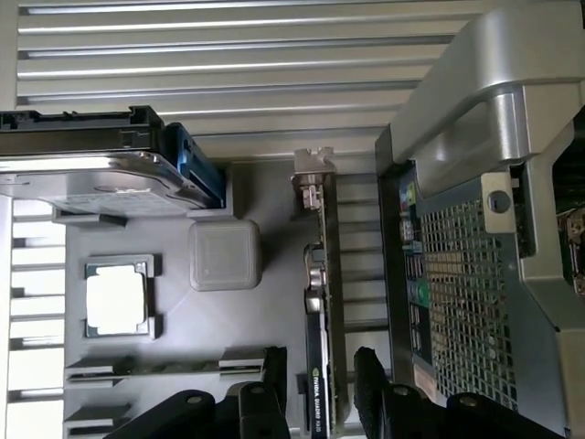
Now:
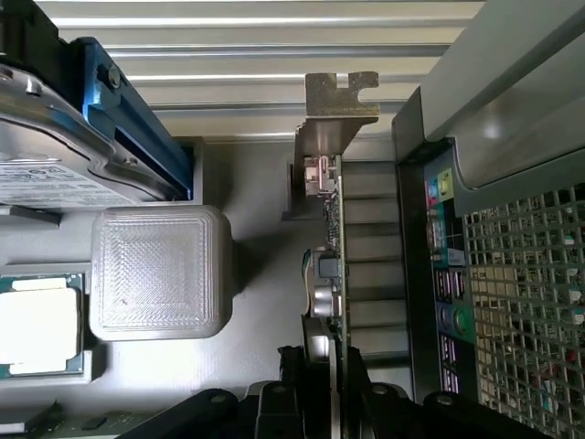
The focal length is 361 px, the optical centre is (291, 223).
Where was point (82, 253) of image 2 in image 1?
[143, 247]
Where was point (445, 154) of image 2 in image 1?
[411, 170]
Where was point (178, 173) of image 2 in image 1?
[216, 189]
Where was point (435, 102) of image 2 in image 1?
[398, 136]
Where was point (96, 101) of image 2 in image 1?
[184, 161]
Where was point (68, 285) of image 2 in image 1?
[135, 271]
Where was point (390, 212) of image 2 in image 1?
[375, 213]
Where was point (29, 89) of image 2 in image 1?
[155, 160]
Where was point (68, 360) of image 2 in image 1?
[137, 325]
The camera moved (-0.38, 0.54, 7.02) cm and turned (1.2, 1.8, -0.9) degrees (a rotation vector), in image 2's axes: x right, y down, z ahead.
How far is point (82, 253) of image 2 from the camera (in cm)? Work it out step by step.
Match in image 1: (143, 247)
Lens distortion: small
Corrected for the turn = (143, 247) rotated by (-1.2, -1.8, 0.9) degrees = (129, 253)
Disparity in x = 129 - 82 = 47 px
Pixels from centre = 129 - 291 = -162 px
Depth = (focal length · move right - pixels from centre · move ahead) / disparity = (361 · (-0.38) - (-162) · 7.02) / 47 = (-137.18 - (-1137.24)) / 47 = 1000.06 / 47 = 21.3 cm
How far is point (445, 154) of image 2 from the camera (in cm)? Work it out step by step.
Match in image 1: (411, 170)
Lens distortion: small
Corrected for the turn = (411, 170) rotated by (-1.2, -1.8, 0.9) degrees = (399, 180)
Disparity in x = 399 - 445 = -46 px
Pixels from centre = 399 - 291 = 108 px
Depth = (focal length · move right - pixels from centre · move ahead) / disparity = (361 · (-0.38) - 108 · 7.02) / (-46) = (-137.18 - 758.16) / (-46) = -895.34 / (-46) = 19.5 cm
